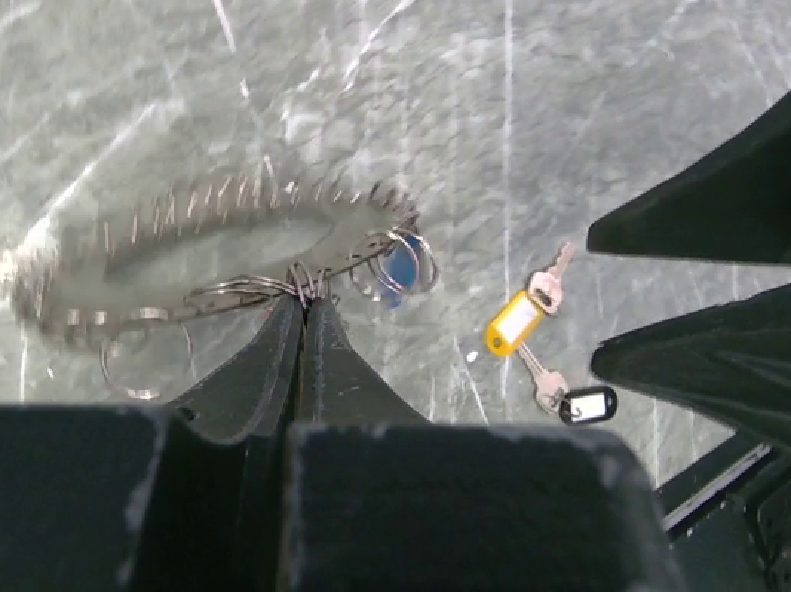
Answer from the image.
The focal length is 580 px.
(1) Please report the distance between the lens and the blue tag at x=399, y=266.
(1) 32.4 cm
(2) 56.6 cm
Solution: (1)
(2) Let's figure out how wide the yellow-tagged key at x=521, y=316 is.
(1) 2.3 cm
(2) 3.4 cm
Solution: (1)
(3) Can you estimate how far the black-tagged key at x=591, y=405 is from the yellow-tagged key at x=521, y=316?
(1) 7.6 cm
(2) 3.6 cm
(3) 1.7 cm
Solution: (1)
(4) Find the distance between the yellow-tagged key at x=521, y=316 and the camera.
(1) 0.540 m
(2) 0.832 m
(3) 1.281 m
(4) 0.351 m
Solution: (4)
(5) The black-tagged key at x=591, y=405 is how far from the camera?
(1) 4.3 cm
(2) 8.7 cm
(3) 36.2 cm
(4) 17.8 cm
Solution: (3)
